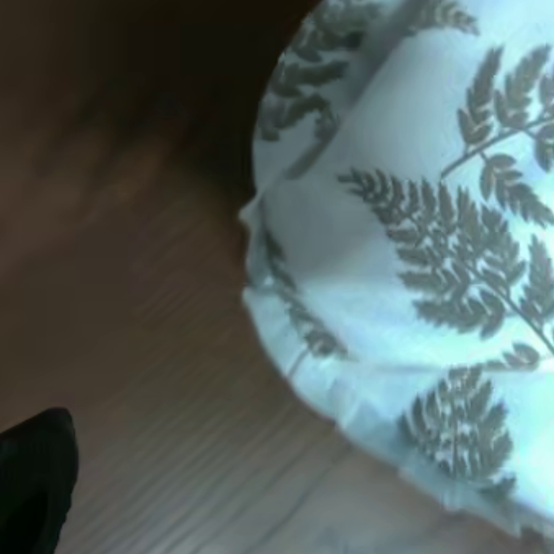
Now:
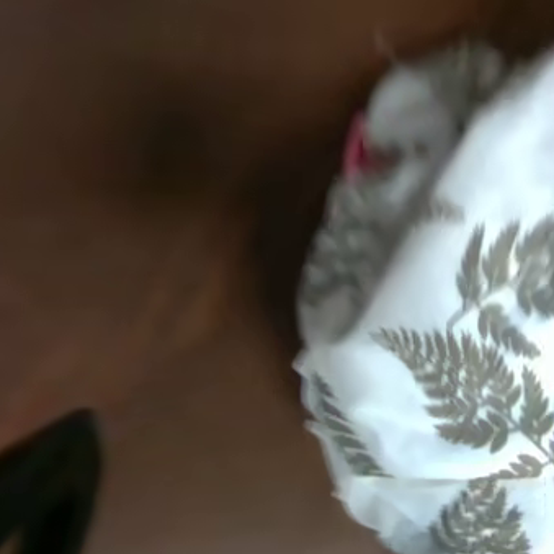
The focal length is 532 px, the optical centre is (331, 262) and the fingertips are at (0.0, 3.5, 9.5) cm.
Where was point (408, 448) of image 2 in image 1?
[378, 328]
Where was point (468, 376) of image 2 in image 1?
[460, 244]
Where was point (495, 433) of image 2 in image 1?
[488, 317]
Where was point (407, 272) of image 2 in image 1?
[395, 99]
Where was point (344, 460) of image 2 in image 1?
[296, 336]
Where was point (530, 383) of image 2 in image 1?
[538, 258]
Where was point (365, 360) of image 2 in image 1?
[328, 209]
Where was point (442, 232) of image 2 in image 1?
[446, 49]
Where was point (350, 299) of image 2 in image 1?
[316, 130]
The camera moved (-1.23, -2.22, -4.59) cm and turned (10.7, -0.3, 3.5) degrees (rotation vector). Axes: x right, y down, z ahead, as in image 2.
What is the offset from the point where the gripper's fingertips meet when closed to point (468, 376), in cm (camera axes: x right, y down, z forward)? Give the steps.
In image 1: (460, 244)
Lens distortion: small
Without the rotation = (460, 244) rotated by (-10.7, 0.3, -3.5) degrees = (466, 336)
Disparity in y = 336 - 376 = -40 px
Pixels from centre = 336 - 262 = 74 px
Depth = (focal length * move down - pixels from centre * move ahead) / disparity = (532 * (-2.22) - 74 * (-4.59)) / (-40) = (-1181.04 - (-339.66)) / (-40) = -841.38 / (-40) = 21.0 cm
Right of the camera = (x - centre x) * depth / focal length = (468 - 331) * 21.0 / 532 = 5.4 cm
Down from the camera = (y - centre y) * depth / focal length = (376 - 262) * 21.0 / 532 = 4.5 cm
From the fingertips = (right, down, depth) - fingertips = (5.4, 4.5, 21.0) - (0.0, 3.5, 9.5) = (5.4, 1.0, 11.5) cm
Would the fingertips close on that exact spot? no
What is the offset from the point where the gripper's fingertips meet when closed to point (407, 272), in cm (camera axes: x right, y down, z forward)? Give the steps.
In image 1: (395, 99)
Lens distortion: small
Without the rotation = (395, 99) rotated by (-10.7, 0.3, -3.5) degrees = (389, 199)
Disparity in y = 199 - 272 = -73 px
Pixels from centre = 199 - 262 = -63 px
Depth = (focal length * move down - pixels from centre * move ahead) / disparity = (532 * (-2.22) - (-63) * (-4.59)) / (-73) = (-1181.04 - 289.17) / (-73) = -1470.21 / (-73) = 20.1 cm
Right of the camera = (x - centre x) * depth / focal length = (407 - 331) * 20.1 / 532 = 2.9 cm
Down from the camera = (y - centre y) * depth / focal length = (272 - 262) * 20.1 / 532 = 0.4 cm
From the fingertips = (right, down, depth) - fingertips = (2.9, 0.4, 20.1) - (0.0, 3.5, 9.5) = (2.9, -3.1, 10.6) cm
Would the fingertips close on that exact spot? no
